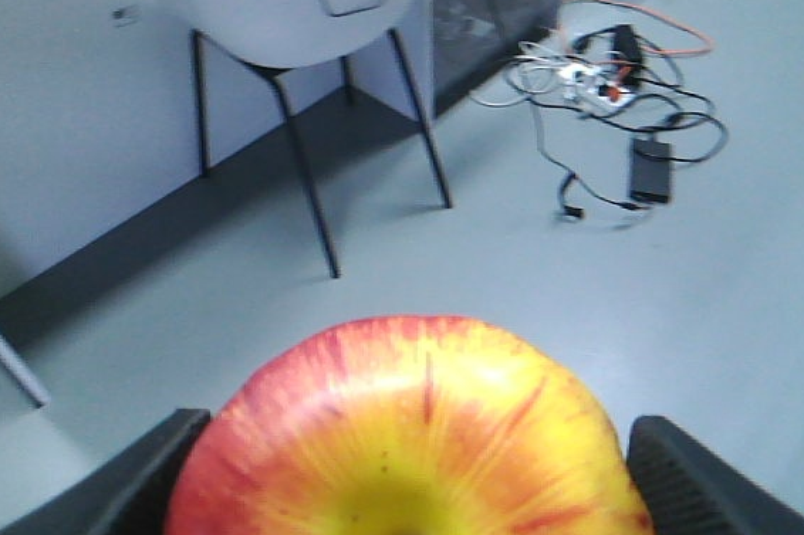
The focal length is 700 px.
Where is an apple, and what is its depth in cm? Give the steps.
Location: (412, 487)
Opposite edges: (176, 483), (632, 483)
Apparent size = 632 - 176 = 456 px
True size ~ 6.5 cm
Depth = focal length * true size / apparent size = 700 * 6.5 / 456 = 10.0 cm
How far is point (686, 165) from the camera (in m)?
1.866
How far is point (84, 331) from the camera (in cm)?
153.5
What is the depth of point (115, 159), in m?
1.620
